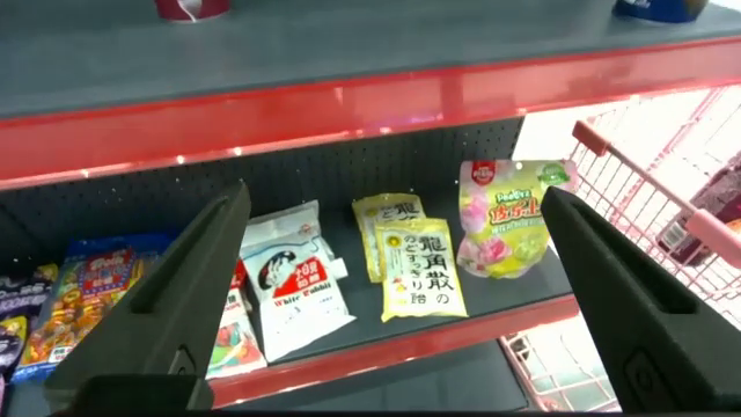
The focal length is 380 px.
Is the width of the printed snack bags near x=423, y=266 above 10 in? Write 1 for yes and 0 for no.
0
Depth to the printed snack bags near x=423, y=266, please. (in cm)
62.0
